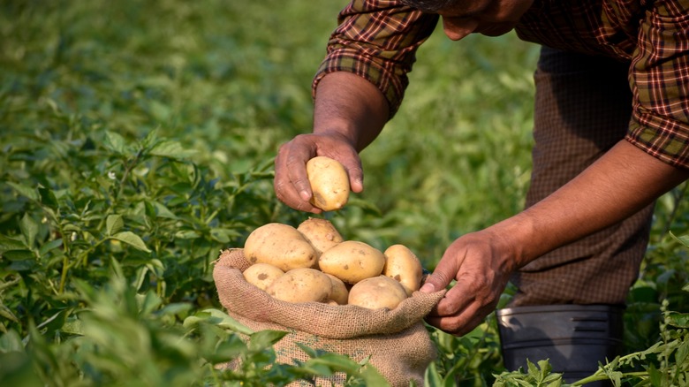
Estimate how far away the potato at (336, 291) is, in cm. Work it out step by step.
Edge pixels: (335, 276), (339, 305)
Physical size: about 7.4 cm
Size in pixels = sqrt((339 - 335)^2 + (305 - 276)^2) = 29 px
Focal length: about 1690 px
Distance = focal length * physical size / size in pixels = 1690 * 7.4 / 29 = 431.2 cm
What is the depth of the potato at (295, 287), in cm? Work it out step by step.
Edge pixels: (266, 289), (331, 289)
Physical size: about 15.7 cm
Size in pixels = 331 - 266 = 65 px
Distance = focal length * physical size / size in pixels = 1690 * 15.7 / 65 = 408.2 cm
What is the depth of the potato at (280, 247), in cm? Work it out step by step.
Edge pixels: (246, 240), (317, 257)
Physical size: about 19.0 cm
Size in pixels = sqrt((317 - 246)^2 + (257 - 240)^2) = 73 px
Distance = focal length * physical size / size in pixels = 1690 * 19.0 / 73 = 439.9 cm
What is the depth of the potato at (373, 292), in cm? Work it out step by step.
Edge pixels: (348, 294), (406, 294)
Physical size: about 14.3 cm
Size in pixels = 406 - 348 = 58 px
Distance = focal length * physical size / size in pixels = 1690 * 14.3 / 58 = 416.7 cm
